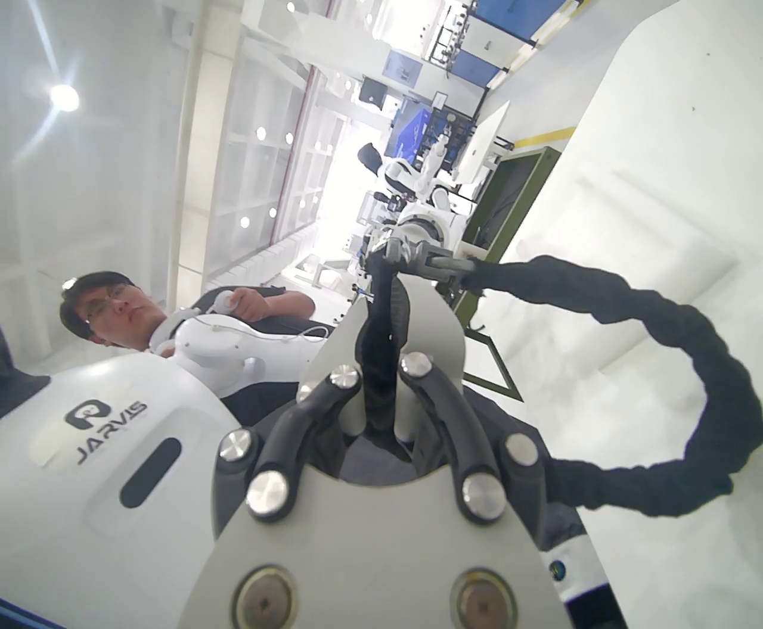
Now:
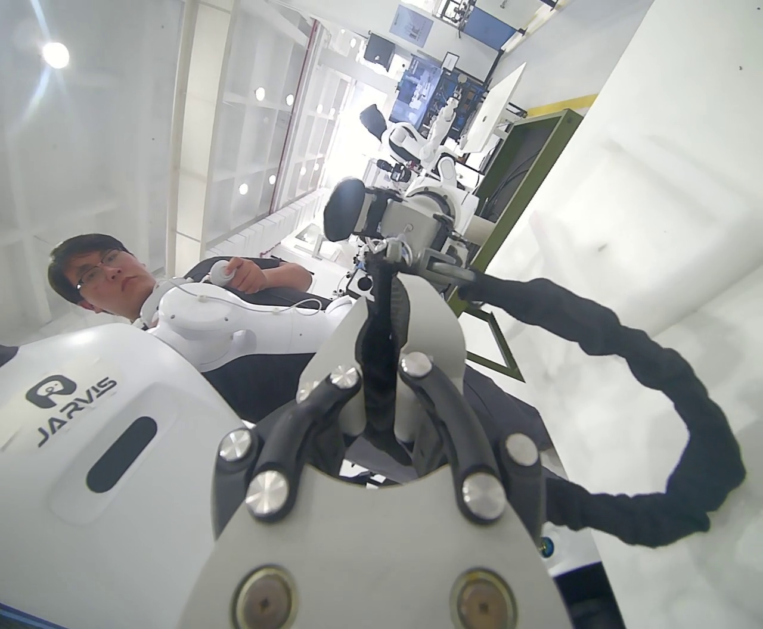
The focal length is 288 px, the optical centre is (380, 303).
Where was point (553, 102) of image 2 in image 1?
[538, 134]
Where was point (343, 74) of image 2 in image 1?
[339, 114]
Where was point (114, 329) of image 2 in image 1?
[139, 357]
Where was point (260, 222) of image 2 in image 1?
[260, 253]
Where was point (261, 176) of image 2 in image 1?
[262, 209]
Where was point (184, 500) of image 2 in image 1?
[207, 516]
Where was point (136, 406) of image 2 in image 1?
[164, 428]
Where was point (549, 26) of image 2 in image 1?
[531, 64]
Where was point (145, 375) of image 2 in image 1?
[171, 399]
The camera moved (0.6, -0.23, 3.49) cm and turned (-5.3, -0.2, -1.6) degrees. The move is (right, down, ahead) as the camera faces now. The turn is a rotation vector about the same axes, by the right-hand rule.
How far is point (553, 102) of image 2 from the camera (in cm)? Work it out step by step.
In image 1: (538, 134)
Lens distortion: too large to triangulate
Depth by eye ≈ 250.5 cm
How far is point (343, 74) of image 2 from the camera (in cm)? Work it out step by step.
In image 1: (339, 114)
Lens distortion: too large to triangulate
Depth by eye ≈ 545.3 cm
